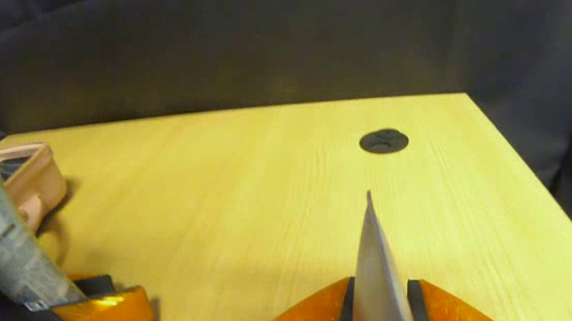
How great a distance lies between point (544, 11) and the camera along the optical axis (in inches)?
12.13

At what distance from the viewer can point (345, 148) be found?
1.155 feet

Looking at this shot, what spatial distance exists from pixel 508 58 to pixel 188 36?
455 millimetres

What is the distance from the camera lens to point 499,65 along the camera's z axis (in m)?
0.379

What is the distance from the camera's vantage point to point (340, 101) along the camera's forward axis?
0.466 meters

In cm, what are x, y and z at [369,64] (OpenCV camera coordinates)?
(10.8, -14.8, 41.8)

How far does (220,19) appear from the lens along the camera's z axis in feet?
1.301

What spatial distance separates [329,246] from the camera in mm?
232

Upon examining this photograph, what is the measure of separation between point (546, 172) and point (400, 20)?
0.416 meters

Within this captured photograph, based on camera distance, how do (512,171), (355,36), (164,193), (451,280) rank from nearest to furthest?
(451,280), (512,171), (164,193), (355,36)

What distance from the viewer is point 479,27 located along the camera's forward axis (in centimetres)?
35.0

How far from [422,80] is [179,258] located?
15.40 inches

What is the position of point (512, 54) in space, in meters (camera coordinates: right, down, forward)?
(0.309, -0.173, 0.362)

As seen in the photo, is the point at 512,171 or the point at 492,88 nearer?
the point at 512,171

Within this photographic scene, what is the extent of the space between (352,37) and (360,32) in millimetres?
12

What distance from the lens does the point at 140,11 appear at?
39.5 centimetres

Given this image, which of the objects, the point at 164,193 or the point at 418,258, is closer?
the point at 418,258

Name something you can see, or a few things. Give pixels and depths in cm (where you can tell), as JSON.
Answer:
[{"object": "slim white tube", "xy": [377, 289]}, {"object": "wooden desk", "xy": [258, 194], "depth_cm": 30.8}]
